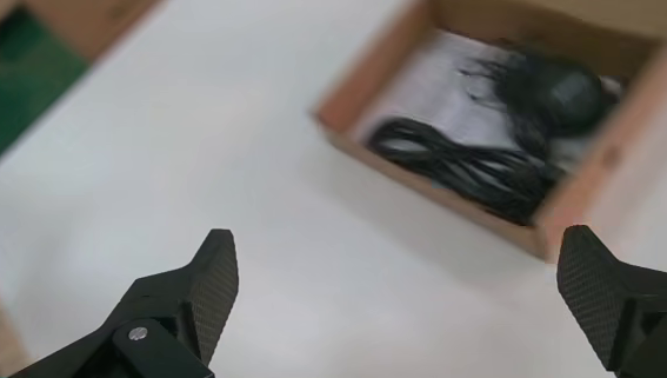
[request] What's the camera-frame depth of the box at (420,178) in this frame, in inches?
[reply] That's 15.7 in.
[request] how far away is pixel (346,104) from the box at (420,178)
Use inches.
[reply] Looks like 4.8 in.
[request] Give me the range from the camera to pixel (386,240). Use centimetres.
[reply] About 42.1 cm from the camera.
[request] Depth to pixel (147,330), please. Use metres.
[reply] 0.100 m from the camera.
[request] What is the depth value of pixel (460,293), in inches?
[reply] It's roughly 14.6 in from the lens.
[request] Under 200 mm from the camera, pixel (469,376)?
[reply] no
